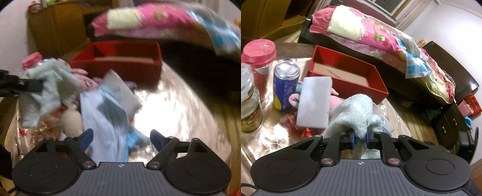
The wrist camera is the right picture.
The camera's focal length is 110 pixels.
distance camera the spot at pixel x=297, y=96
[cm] 20.6 centimetres
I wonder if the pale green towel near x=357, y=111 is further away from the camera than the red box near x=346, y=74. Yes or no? no
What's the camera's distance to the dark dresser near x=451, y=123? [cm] 109.6 centimetres
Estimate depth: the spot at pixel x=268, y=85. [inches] 9.3 inches
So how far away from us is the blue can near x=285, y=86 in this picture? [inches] 6.9 inches
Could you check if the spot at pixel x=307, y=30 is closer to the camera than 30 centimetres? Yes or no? no
